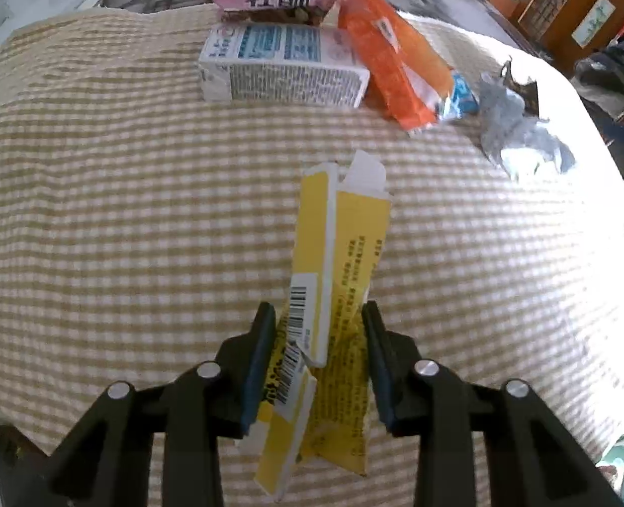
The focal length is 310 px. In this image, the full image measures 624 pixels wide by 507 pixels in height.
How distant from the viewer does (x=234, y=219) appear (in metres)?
0.165

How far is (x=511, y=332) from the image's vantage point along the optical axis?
0.542 ft

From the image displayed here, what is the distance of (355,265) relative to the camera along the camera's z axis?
0.108 m

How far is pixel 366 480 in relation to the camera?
0.130 meters

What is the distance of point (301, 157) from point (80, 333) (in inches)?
6.61

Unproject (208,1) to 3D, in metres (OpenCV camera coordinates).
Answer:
(-0.114, -0.266, 0.234)

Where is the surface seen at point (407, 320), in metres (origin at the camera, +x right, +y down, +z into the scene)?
(0.051, 0.037, 0.160)

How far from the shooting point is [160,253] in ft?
0.501

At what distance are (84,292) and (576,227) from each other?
375 mm

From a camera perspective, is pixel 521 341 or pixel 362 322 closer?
pixel 362 322

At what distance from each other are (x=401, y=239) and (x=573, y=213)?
193 millimetres

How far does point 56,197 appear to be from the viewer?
0.493 ft

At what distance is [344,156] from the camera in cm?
18.6

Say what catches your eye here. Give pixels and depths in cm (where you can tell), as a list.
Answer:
- checked tablecloth [121,219]: 15.5 cm
- flattened yellow carton [337,264]
- blue-and-white box [282,66]: 16.2 cm
- orange wrapper [392,63]: 15.4 cm

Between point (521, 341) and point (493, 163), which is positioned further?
point (493, 163)

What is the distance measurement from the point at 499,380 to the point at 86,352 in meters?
0.240

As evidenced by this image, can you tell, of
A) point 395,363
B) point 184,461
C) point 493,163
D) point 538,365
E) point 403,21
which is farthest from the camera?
point 493,163

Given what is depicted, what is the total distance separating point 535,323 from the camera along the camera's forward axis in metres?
0.169
